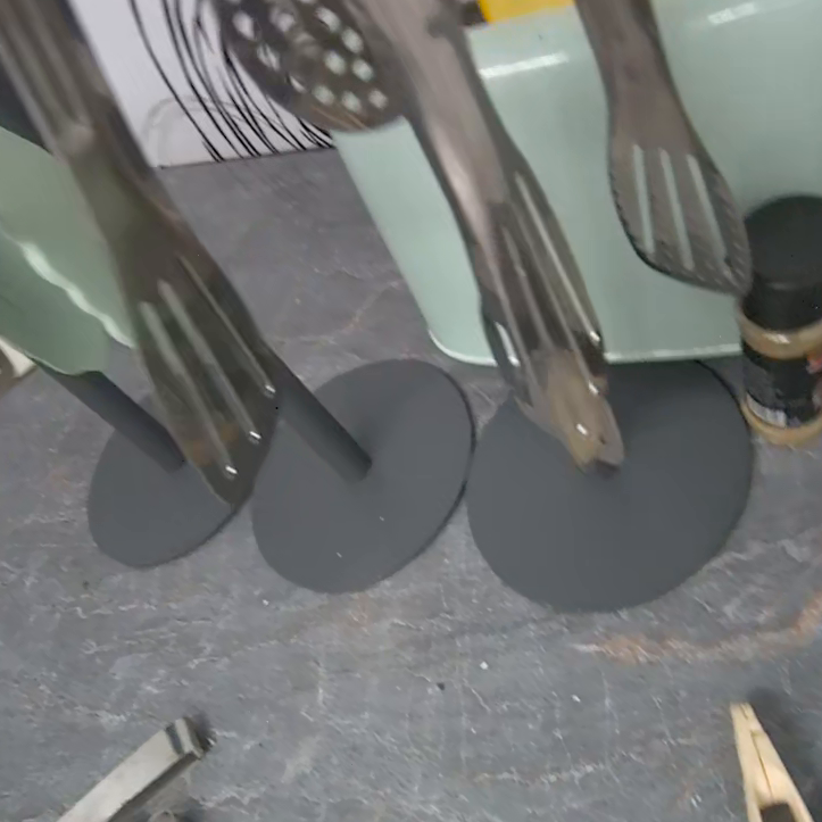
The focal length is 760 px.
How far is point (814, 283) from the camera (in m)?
0.26
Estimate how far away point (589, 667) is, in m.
0.34
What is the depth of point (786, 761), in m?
0.29
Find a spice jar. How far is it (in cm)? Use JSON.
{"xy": [796, 310], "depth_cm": 27.1}
